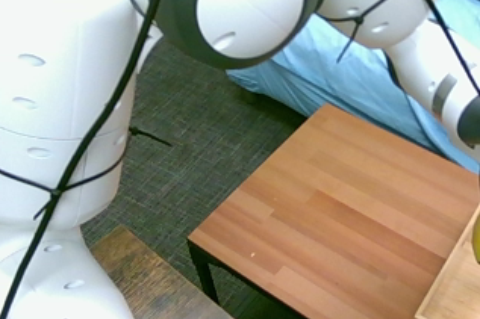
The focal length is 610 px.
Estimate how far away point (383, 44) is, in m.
0.53
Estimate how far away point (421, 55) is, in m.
0.74
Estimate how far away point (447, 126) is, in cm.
72.2
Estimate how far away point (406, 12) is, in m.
0.51
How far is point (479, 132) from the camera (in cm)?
69.4
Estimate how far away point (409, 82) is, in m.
0.76
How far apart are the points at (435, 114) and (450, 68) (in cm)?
5.8
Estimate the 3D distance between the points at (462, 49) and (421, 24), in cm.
22.2
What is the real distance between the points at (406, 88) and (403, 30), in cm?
25.3
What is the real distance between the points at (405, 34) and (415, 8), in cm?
2.4
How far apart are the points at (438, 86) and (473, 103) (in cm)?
5.3
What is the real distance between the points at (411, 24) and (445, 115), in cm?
21.7
